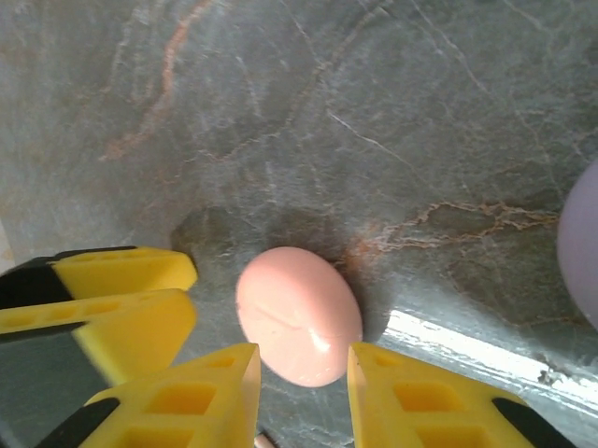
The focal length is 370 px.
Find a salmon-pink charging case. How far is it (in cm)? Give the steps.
Location: (297, 310)
Opposite edges: (258, 256), (341, 374)
Apparent size = √((341 − 258)² + (374 − 256)²) = 144 px
True size ≈ 4.7 cm
Distance from the camera = focal length × true size ÷ apparent size = 370 × 4.7 ÷ 144 = 12.1 cm
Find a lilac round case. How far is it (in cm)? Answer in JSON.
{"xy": [577, 226], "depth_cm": 6.4}
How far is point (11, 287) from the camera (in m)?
0.148
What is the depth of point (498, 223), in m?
0.088
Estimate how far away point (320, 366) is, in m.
0.113
